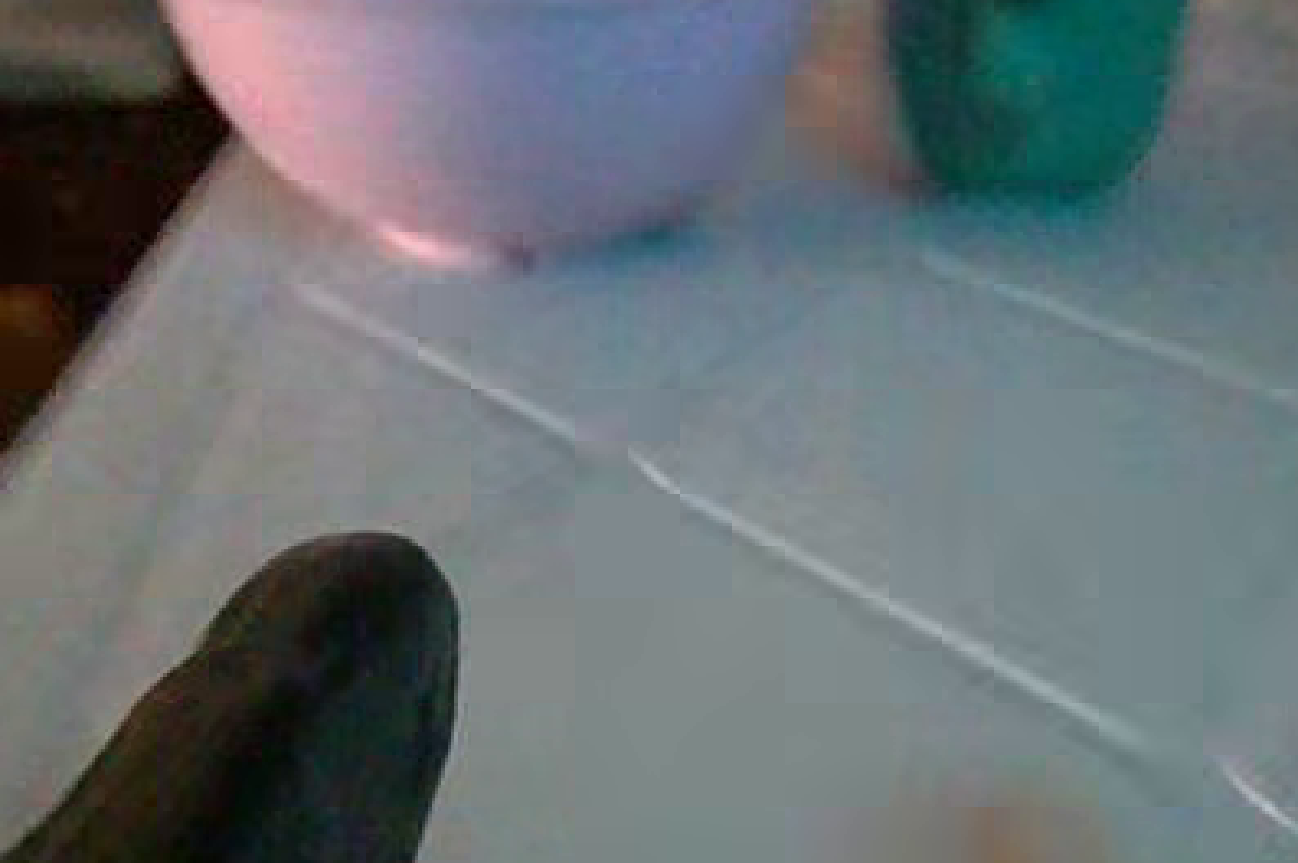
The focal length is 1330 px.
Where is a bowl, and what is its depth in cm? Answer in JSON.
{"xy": [498, 70], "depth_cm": 23.1}
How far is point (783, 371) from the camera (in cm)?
24.8
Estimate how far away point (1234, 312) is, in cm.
28.1
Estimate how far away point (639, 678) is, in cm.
17.5
